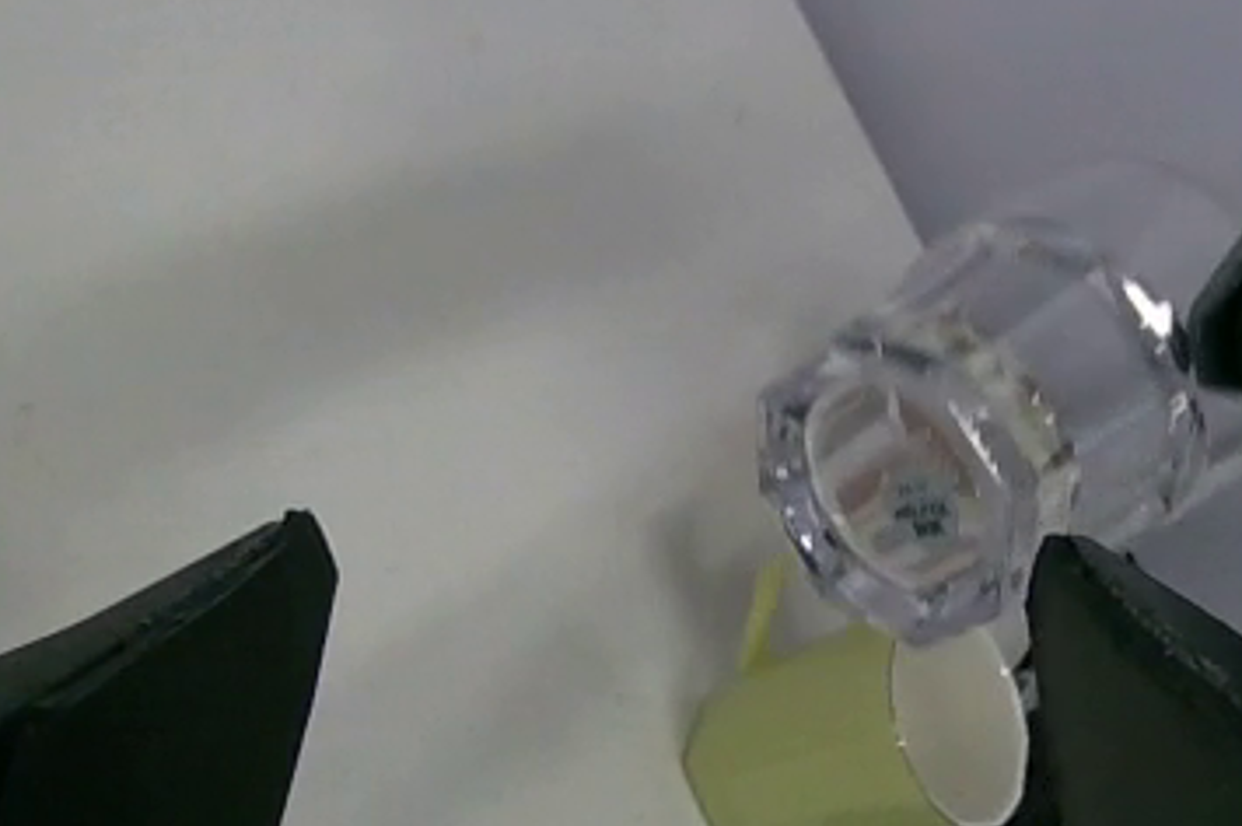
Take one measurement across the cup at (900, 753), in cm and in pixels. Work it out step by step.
True span ≈ 11.6 cm
Endpoints: (727, 686), (1021, 800)
Apparent span = √((1021 − 727)² + (800 − 686)²) = 315 px
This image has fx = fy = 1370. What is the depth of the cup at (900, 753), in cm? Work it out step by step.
Depth = focal length × true span / apparent span = 1370 × 11.6 / 315 = 50.5 cm
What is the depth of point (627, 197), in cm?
63.5
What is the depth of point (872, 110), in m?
0.876
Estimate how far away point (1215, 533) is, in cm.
86.3
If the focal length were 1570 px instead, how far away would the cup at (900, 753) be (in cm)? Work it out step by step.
Depth = focal length × true span / apparent span = 1570 × 11.6 / 315 = 57.8 cm
